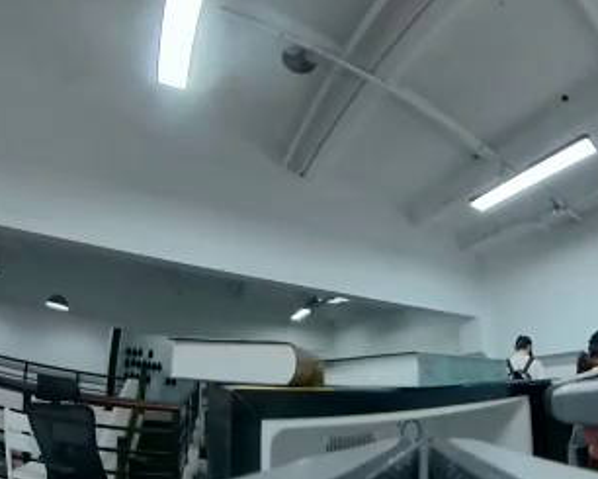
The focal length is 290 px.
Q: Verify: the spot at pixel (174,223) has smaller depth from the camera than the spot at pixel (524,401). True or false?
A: False
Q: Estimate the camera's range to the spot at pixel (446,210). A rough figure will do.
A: It's roughly 3.1 meters from the lens.
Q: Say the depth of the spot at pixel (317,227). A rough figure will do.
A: The camera is 3.2 meters from the spot at pixel (317,227).
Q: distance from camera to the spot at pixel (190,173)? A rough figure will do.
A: The spot at pixel (190,173) sits about 2.9 meters away.
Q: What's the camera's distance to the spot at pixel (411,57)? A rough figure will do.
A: Approximately 1.9 meters.
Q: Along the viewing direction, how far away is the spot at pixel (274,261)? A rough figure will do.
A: Depth: 3.0 meters.
